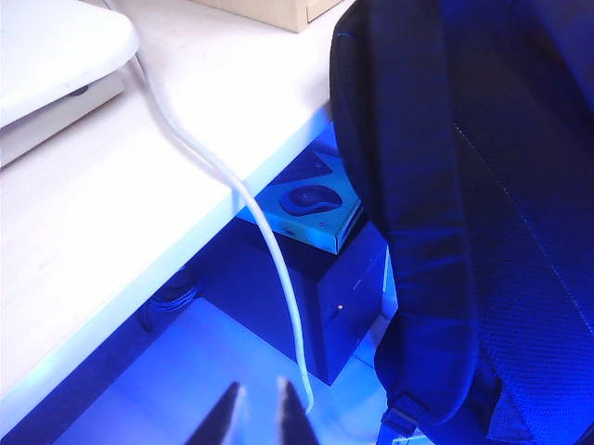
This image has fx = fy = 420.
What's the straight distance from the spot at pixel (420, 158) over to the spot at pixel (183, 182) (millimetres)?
167 mm.
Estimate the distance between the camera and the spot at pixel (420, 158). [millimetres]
295 mm.
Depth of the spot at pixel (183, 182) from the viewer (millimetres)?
295 mm.
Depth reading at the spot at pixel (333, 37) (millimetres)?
314 mm.
